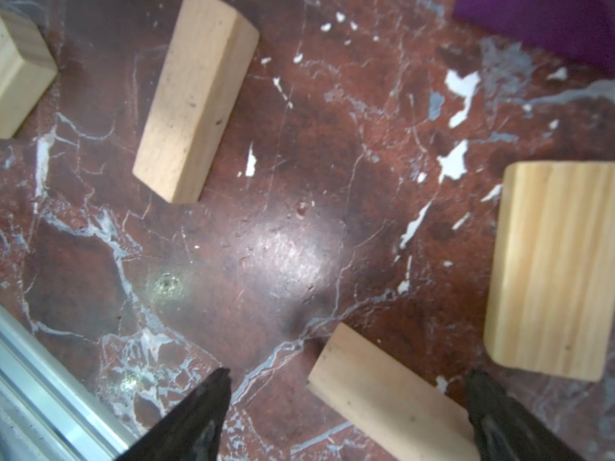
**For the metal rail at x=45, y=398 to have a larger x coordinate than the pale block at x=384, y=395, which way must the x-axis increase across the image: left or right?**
left

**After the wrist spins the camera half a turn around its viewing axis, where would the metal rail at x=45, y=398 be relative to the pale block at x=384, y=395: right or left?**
right

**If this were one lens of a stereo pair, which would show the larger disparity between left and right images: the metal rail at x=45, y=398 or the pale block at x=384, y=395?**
the pale block

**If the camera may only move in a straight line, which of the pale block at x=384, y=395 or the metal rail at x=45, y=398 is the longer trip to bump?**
the metal rail

